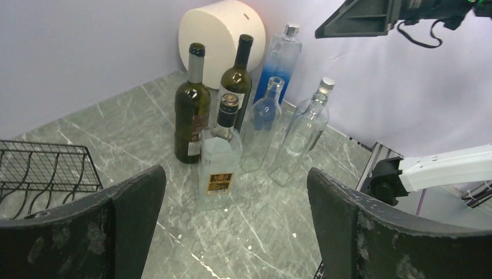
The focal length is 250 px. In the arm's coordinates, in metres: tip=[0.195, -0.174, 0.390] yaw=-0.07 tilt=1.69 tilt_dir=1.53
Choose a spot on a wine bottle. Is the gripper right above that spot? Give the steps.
Wine bottle: at (192, 97)
Where the gripper would land: below the image
Error right in the image ≈ -0.063 m
Error up in the image ≈ 0.319 m
Image right, in the arm's axes = (cos(yaw), sin(yaw)) = (cos(-0.07), sin(-0.07)) = (0.998, -0.070)
Image up, in the arm's axes = (-sin(yaw), cos(yaw)) = (0.070, 0.998)
Move = error right × image right + error up × image up = -0.063 × (0.998, -0.070) + 0.319 × (0.070, 0.998) = (-0.041, 0.323) m
Goal = tip + move = (0.195, -0.174) + (-0.041, 0.323) = (0.154, 0.149) m
Distance to move = √((-0.041)² + 0.323²) = 0.326 m
Lined up (within 0.02 m)? 0.326 ≥ 0.02, so no
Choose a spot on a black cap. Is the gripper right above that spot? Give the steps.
Black cap: at (197, 47)
Where the gripper would land: below the image
Error right in the image ≈ -0.064 m
Error up in the image ≈ 0.333 m
Image right, in the arm's axes = (cos(yaw), sin(yaw)) = (cos(-0.07), sin(-0.07)) = (0.998, -0.070)
Image up, in the arm's axes = (-sin(yaw), cos(yaw)) = (0.070, 0.998)
Move = error right × image right + error up × image up = -0.064 × (0.998, -0.070) + 0.333 × (0.070, 0.998) = (-0.041, 0.337) m
Goal = tip + move = (0.195, -0.174) + (-0.041, 0.337) = (0.154, 0.163) m
Distance to move = √((-0.041)² + 0.337²) = 0.339 m
Lined up (within 0.02 m)? 0.339 ≥ 0.02, so no
